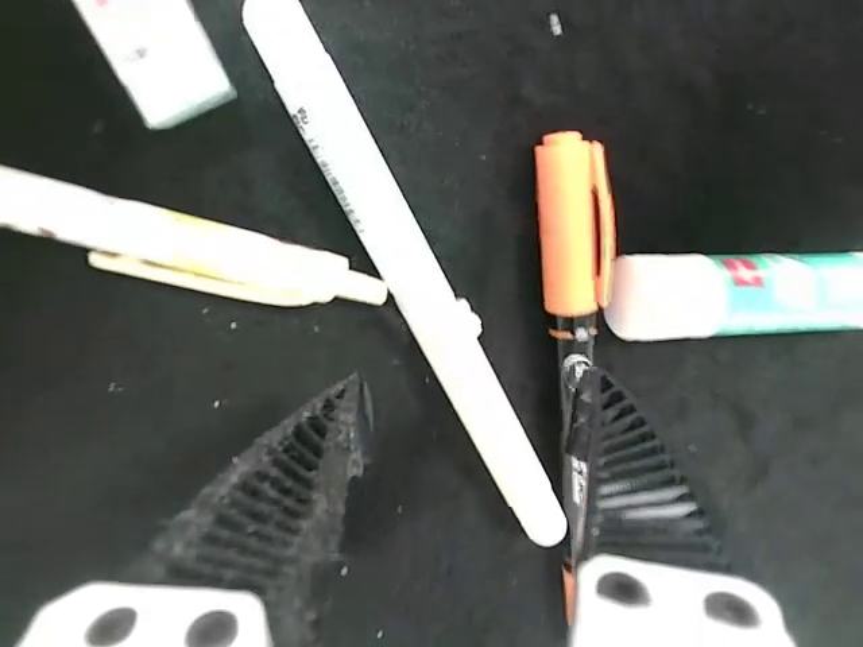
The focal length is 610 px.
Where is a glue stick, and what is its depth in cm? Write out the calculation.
Location: (676, 295)
Endpoints: (732, 257), (734, 335)
Size in pixels = √((734 − 732)² + (335 − 257)²) = 78 px
True size ≈ 1.9 cm
Depth = focal length × true size / size in pixels = 610 × 1.9 / 78 = 14.9 cm
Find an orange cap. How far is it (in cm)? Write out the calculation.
Location: (573, 189)
Endpoints: (570, 133), (583, 314)
Size in pixels = √((583 − 570)² + (314 − 133)²) = 181 px
True size ≈ 4.1 cm
Depth = focal length × true size / size in pixels = 610 × 4.1 / 181 = 13.8 cm
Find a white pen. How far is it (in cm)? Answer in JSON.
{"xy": [313, 90], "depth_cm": 11.7}
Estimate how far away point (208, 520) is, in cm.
9.0
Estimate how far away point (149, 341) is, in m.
0.13
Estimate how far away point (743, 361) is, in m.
0.18
